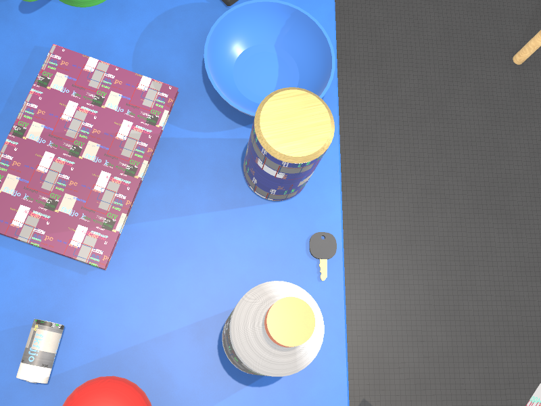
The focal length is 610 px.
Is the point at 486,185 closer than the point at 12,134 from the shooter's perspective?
No

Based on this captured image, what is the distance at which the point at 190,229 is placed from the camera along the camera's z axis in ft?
1.903

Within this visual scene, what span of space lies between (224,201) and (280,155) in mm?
127

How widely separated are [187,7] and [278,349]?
400 mm

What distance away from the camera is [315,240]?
589 millimetres

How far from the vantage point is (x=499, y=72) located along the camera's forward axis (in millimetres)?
1537

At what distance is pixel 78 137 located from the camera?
0.580 m

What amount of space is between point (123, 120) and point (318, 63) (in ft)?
0.668

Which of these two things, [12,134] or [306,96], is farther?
[12,134]

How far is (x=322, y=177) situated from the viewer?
0.610 metres

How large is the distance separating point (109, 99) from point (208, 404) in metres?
0.303

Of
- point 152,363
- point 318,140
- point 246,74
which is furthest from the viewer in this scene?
point 246,74

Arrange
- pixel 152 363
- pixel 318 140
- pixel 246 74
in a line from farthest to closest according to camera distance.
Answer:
pixel 246 74 > pixel 152 363 > pixel 318 140

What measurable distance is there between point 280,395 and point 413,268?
2.896ft

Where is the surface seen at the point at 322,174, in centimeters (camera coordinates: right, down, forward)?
(5.3, -2.8, 61.1)

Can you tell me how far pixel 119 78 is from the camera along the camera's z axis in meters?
0.601

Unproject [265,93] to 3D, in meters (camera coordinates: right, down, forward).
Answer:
(-0.005, -0.112, 0.622)

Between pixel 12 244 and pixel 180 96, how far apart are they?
21.3cm

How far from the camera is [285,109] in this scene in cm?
49.1

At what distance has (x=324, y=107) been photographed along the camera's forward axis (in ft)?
1.627

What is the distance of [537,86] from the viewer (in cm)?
154.0

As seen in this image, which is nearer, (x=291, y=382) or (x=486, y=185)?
(x=291, y=382)

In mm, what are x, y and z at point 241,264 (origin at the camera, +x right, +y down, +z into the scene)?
(-27, 59, 577)
